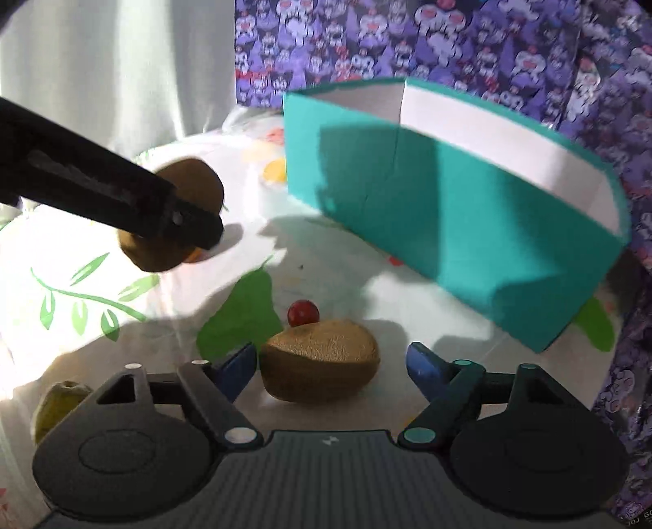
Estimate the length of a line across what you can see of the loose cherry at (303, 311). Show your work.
Actual span ≈ 2.1 cm
Endpoints: (287, 315), (318, 309)
Span in the image = sqrt((318 - 287)^2 + (315 - 309)^2) = 32 px
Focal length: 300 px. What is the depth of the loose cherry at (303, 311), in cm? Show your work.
Distance from the camera = focal length * actual span / span in the image = 300 * 2.1 / 32 = 19.7 cm
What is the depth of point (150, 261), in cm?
12.9
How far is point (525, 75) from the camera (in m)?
0.258
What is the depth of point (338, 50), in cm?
34.5
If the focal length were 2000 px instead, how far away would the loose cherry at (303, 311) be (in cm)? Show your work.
Distance from the camera = focal length * actual span / span in the image = 2000 * 2.1 / 32 = 131.2 cm
